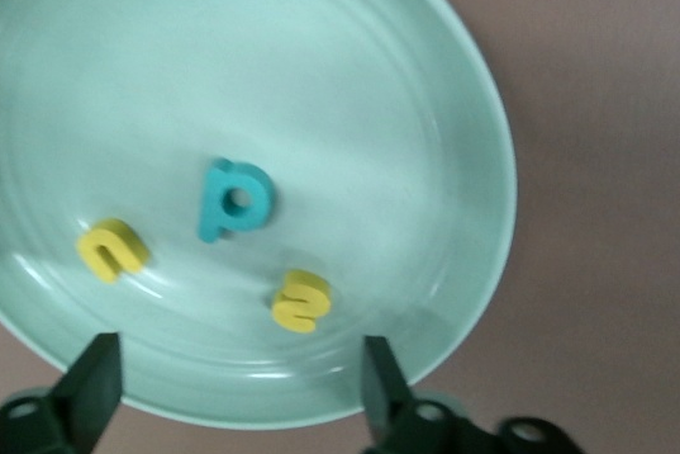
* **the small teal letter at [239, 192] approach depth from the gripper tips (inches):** 0.8
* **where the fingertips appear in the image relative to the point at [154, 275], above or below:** below
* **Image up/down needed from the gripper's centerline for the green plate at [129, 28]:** up
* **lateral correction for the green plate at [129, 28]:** left
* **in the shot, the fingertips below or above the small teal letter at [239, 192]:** below
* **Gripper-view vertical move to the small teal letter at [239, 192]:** up
